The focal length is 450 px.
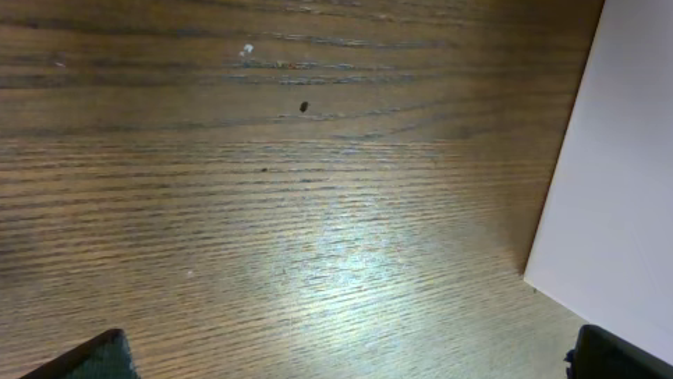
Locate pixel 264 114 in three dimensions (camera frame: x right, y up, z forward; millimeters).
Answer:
(-18, 19, 117)

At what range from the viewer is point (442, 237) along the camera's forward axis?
0.17m

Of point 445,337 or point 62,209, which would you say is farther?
point 445,337

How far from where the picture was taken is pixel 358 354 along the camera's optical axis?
17.2cm

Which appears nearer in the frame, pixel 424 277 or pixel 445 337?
pixel 424 277

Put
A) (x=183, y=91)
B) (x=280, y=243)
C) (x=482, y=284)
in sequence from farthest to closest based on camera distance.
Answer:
(x=482, y=284), (x=280, y=243), (x=183, y=91)

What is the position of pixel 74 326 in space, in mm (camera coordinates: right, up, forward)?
(-64, -34, 113)

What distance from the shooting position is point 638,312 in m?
0.16

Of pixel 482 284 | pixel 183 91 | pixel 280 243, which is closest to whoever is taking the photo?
pixel 183 91

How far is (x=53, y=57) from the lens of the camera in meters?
0.09

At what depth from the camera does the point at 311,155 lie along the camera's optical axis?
0.13 m

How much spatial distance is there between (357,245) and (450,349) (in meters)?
0.09

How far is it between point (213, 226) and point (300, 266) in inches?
1.28

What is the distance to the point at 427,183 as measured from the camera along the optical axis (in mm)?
156

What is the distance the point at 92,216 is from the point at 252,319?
57mm

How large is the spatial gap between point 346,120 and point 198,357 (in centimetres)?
8.2

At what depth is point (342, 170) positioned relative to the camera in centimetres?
13.6

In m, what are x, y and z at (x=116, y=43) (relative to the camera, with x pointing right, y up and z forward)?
(-0.046, 0.030, 0.096)

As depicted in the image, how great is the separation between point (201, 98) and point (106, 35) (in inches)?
0.90

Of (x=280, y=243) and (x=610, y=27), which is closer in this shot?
(x=280, y=243)

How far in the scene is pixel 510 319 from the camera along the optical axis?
222 millimetres

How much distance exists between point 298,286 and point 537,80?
4.52 inches

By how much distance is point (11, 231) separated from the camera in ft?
0.32
